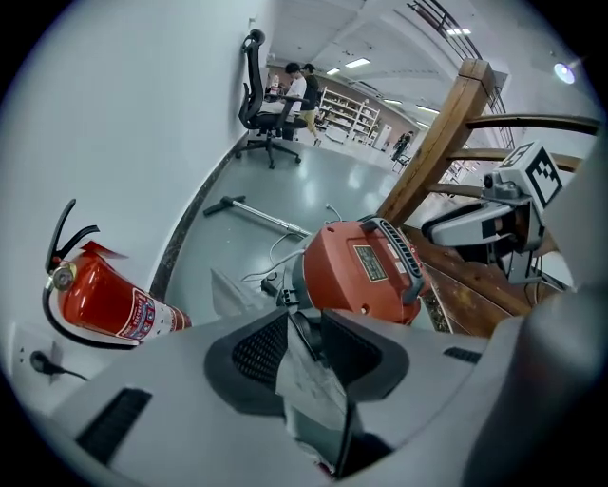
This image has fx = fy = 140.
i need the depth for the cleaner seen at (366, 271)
0.186 metres
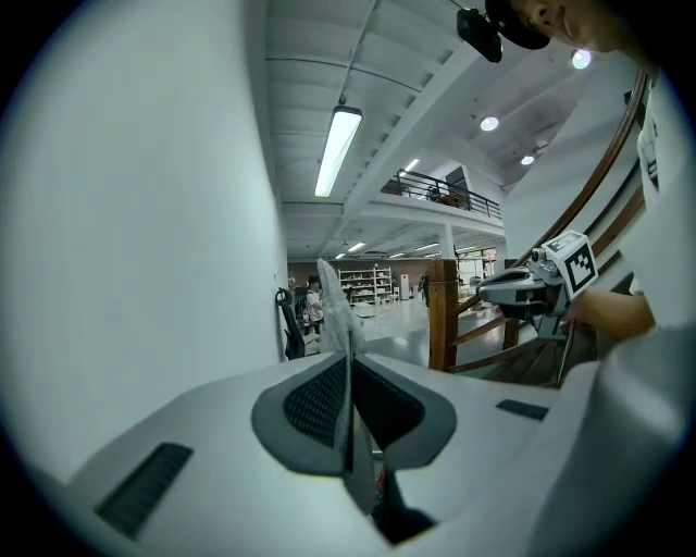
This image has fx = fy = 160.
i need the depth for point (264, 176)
1.124 metres
